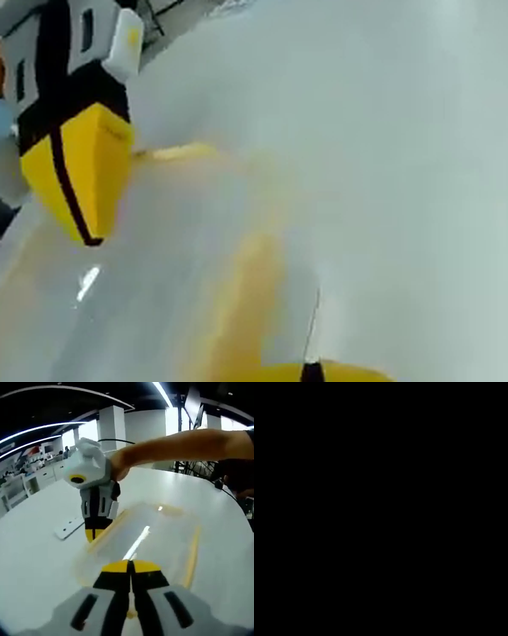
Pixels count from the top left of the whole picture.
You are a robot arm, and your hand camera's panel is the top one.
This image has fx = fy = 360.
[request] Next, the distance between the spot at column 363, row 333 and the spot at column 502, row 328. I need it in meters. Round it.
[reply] 0.07 meters
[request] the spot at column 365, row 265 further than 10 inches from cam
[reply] no
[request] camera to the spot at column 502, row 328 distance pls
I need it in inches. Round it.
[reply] 5 inches
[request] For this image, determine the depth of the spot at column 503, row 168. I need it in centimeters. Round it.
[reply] 18 centimeters
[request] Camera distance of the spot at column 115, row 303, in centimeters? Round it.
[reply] 23 centimeters
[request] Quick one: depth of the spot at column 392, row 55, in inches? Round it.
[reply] 13 inches
